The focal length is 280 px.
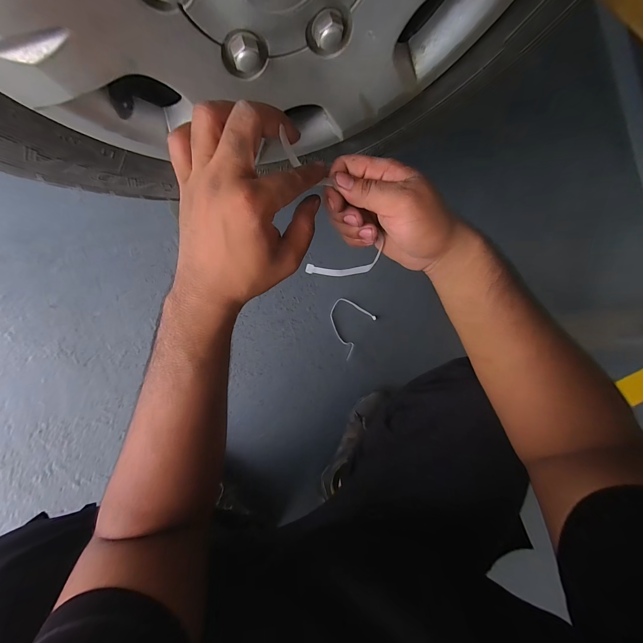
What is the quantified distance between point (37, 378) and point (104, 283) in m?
0.215

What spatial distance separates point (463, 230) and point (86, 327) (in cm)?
68.0

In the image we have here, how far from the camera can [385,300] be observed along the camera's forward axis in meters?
0.724

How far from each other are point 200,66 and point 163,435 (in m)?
0.295

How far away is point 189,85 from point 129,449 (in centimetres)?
30.4

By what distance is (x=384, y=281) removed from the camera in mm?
711

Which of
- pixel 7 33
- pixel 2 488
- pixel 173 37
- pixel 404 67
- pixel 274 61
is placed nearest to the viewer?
pixel 7 33

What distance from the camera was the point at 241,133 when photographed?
17.3cm

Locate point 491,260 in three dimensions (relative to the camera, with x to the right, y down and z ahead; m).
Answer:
(0.142, -0.051, 0.237)

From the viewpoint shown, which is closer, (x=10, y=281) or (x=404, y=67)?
(x=404, y=67)

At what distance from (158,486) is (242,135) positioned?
26.8 centimetres

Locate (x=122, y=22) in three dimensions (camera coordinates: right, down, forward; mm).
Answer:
(-126, -189, 178)

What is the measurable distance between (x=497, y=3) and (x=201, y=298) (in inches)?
13.81

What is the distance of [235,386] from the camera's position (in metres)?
0.651

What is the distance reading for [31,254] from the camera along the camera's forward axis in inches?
22.09

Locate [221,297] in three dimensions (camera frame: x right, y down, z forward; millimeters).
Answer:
(-74, -18, 209)

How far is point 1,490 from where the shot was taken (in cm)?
52.2

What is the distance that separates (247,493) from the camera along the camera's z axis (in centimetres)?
62.7

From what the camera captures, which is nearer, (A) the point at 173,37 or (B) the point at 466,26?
(A) the point at 173,37

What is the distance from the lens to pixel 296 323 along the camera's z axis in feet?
2.234

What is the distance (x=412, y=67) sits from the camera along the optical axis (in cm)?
29.6

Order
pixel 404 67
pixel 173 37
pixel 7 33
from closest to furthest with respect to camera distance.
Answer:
pixel 7 33, pixel 173 37, pixel 404 67

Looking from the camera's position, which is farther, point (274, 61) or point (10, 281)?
point (10, 281)
